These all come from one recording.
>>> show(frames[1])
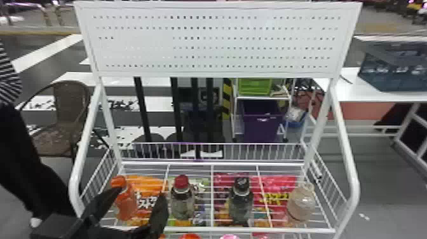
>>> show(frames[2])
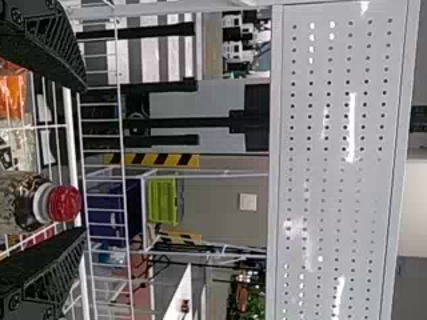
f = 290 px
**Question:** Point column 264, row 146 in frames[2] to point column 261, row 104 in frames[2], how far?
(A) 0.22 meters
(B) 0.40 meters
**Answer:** A

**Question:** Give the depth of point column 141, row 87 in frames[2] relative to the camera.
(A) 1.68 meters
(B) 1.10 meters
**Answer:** A

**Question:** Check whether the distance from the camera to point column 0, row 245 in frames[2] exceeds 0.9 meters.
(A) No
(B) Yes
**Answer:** A

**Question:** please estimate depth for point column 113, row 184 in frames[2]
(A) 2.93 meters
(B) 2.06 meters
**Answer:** B

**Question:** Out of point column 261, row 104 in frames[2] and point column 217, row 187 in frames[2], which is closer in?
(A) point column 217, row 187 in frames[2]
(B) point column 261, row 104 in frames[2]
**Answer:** B

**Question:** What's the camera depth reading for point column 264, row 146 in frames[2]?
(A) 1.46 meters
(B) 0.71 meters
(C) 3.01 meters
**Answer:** A

